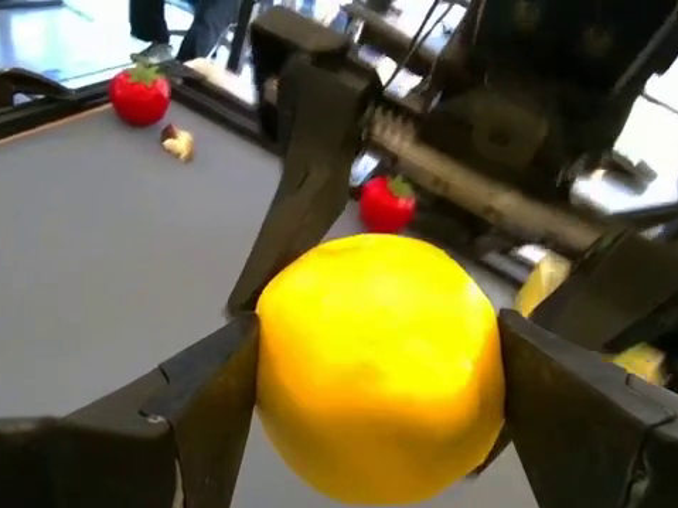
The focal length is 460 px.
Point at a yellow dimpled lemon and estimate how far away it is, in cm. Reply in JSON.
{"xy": [381, 384], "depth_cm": 8.6}
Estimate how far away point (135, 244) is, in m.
0.418
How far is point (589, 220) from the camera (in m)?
0.146
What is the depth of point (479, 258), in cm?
61.9
